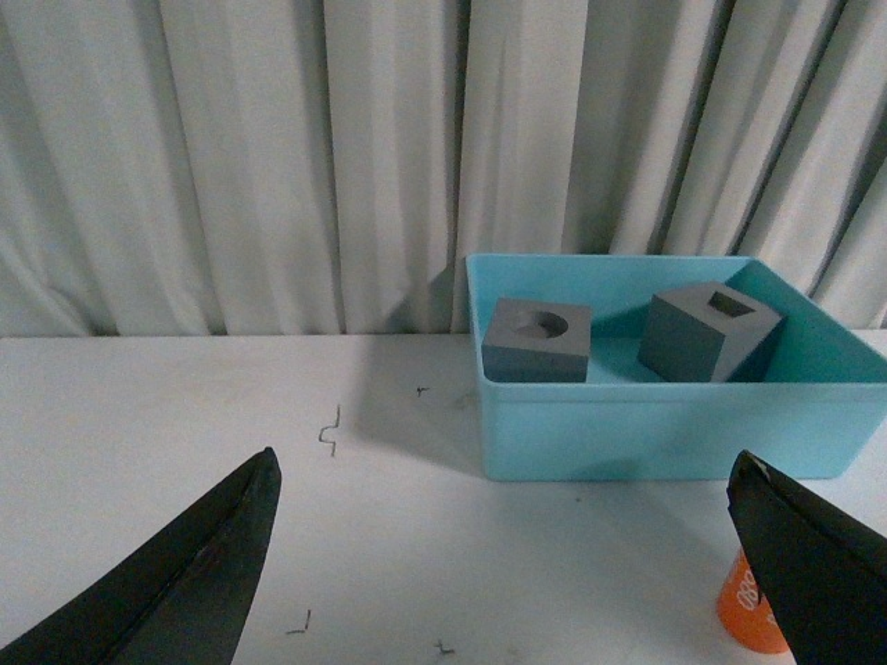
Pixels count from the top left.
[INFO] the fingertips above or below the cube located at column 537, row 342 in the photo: below
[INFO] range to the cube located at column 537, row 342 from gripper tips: 36.1 cm
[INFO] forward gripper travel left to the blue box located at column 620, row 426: 24.3 cm
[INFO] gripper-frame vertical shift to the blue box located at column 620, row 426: 18.8 cm down
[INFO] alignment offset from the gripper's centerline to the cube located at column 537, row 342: 6.9 cm to the right, 16.0 cm down
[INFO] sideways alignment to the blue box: 12.2 cm to the right
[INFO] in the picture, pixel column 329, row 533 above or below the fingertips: below
